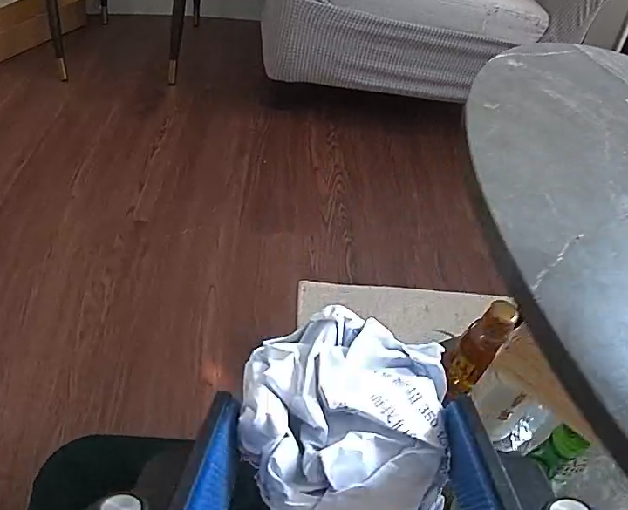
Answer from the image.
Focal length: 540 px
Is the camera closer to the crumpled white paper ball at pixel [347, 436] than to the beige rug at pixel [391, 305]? Yes
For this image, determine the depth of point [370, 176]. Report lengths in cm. Approx. 108.1 centimeters
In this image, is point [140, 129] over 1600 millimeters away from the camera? No
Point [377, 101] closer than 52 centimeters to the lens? No
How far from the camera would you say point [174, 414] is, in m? Approx. 0.668 meters
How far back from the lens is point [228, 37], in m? Approx. 1.476 meters
